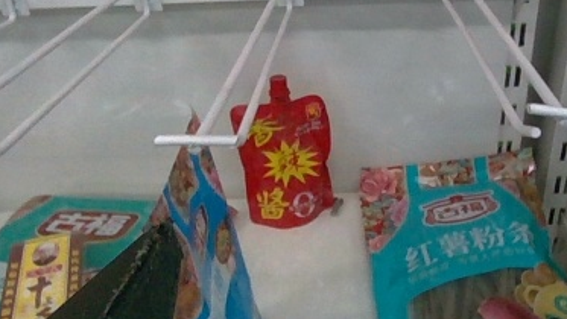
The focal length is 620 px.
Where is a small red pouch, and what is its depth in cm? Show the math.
Location: (286, 151)
Opposite edges: (239, 153), (330, 149)
Span in pixels = √((330 − 239)² + (153 − 149)²) = 91 px
Real span ≈ 9.4 cm
Distance from the camera = focal length × real span / span in pixels = 620 × 9.4 / 91 = 64.0 cm
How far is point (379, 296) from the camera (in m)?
0.557
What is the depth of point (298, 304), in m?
0.576
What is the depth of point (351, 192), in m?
0.715
